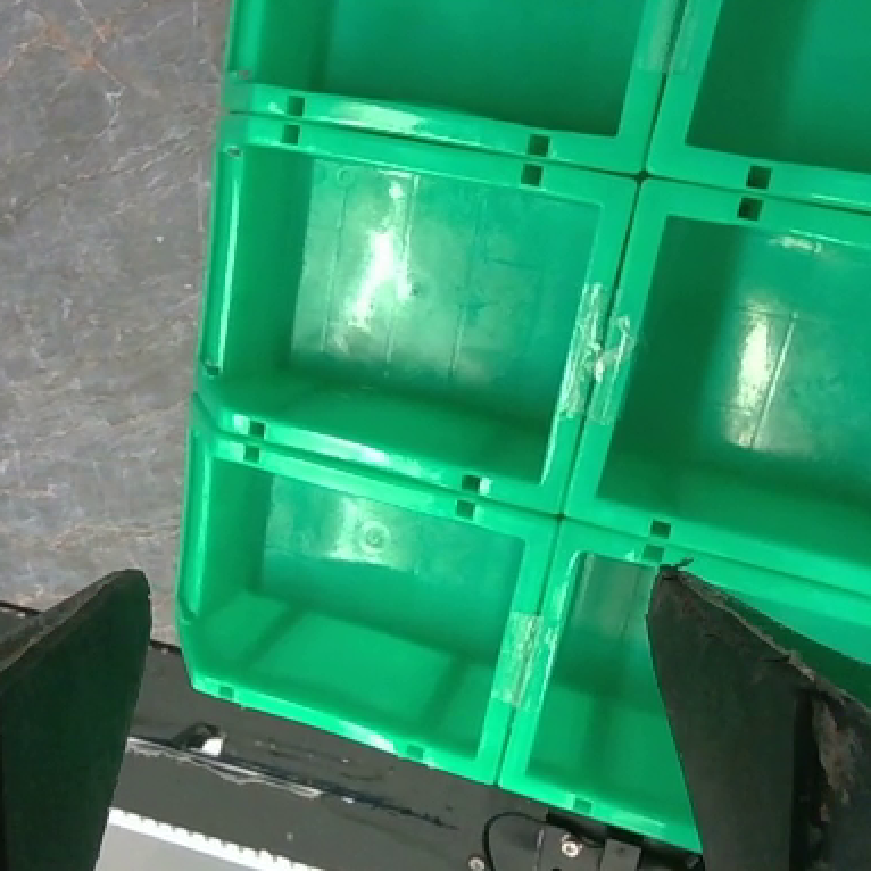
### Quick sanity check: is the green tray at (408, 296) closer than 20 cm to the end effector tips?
no

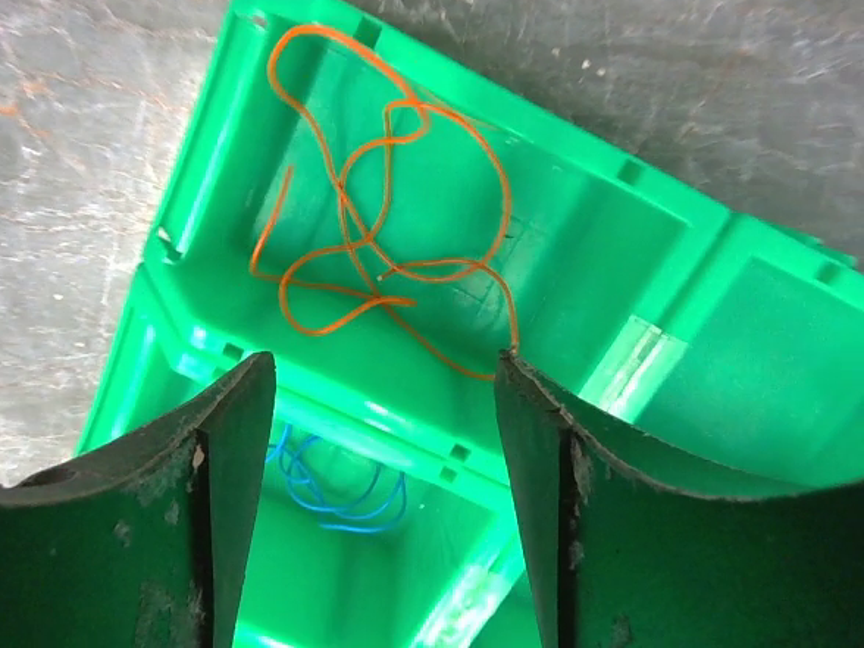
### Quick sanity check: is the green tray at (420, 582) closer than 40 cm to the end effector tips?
yes

